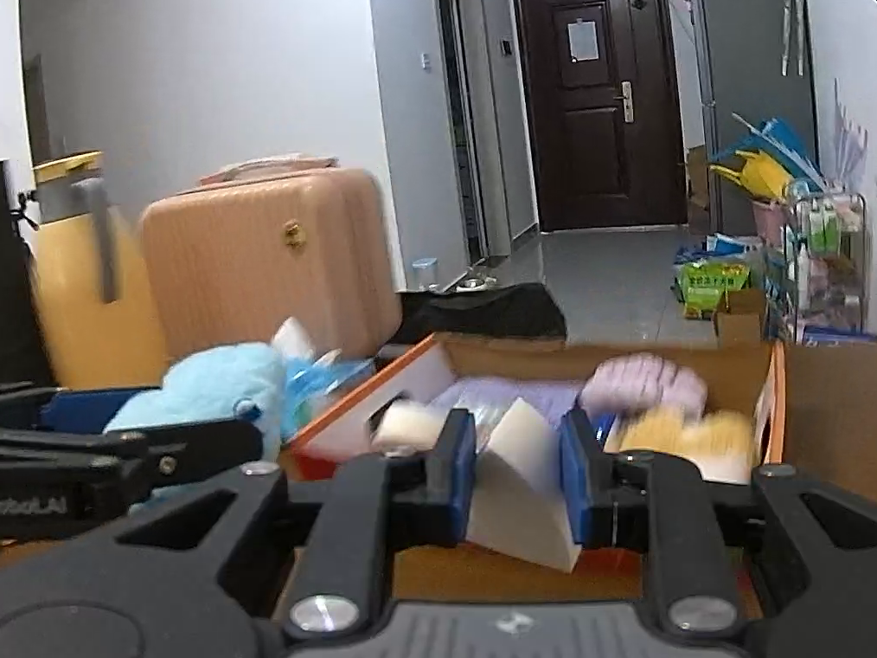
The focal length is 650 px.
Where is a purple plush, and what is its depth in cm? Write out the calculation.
Location: (646, 381)
Endpoints: (584, 385), (706, 386)
Size in pixels = √((706 − 584)² + (386 − 385)²) = 122 px
True size ≈ 10.3 cm
Distance from the camera = focal length × true size / size in pixels = 650 × 10.3 / 122 = 54.9 cm
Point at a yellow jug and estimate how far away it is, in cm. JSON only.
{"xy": [84, 290], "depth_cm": 54.4}
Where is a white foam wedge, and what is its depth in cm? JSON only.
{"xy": [521, 480], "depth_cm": 13.2}
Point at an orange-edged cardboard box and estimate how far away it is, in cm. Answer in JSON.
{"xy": [776, 394], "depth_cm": 42.2}
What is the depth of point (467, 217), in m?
3.98
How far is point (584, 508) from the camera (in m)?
0.10
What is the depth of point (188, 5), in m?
3.01
